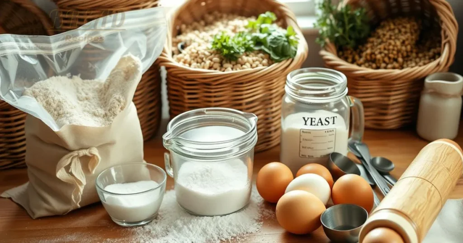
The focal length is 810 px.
Distance from camera: which is greater, the small glass bowl or the green leafy vegetable near <259, 40>? The green leafy vegetable
Distance from camera: which is greater, the brown egg near <300, 212> or the metal measuring spoon near <370, 167>? The metal measuring spoon
Distance from camera: which is greater, the spot at <455, 85> or the knotted fabric sack tie? The spot at <455, 85>
Please tell me the depth of the glass measuring pitcher near <211, 160> as seen from the camera. In centimetres, please. 98.0 cm
For this image, determine the depth of the spot at <70, 105>. In centimetres, please. 96.7 cm
Tell me if the spot at <201, 133> is nearer to the camera than 44 cm. No
